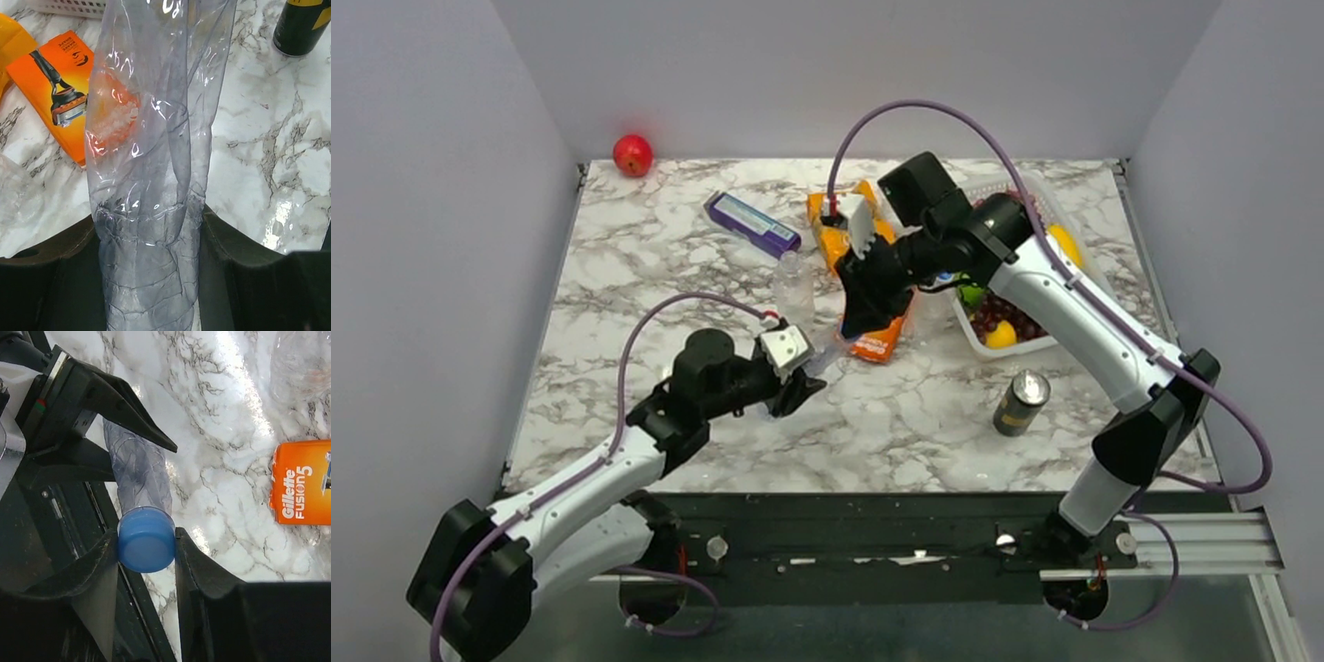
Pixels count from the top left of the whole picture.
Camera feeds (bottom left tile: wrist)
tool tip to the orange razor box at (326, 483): 10.5 in
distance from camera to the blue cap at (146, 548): 5.4 in
